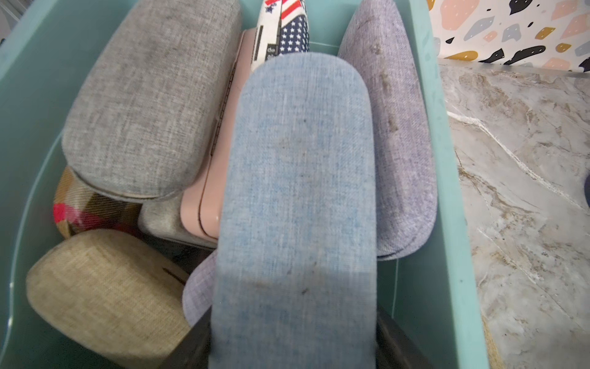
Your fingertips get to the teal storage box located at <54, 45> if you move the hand 133 millimeters to the left, 104 millimeters up and 76 millimeters forward.
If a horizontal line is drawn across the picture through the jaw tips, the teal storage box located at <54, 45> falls above it.
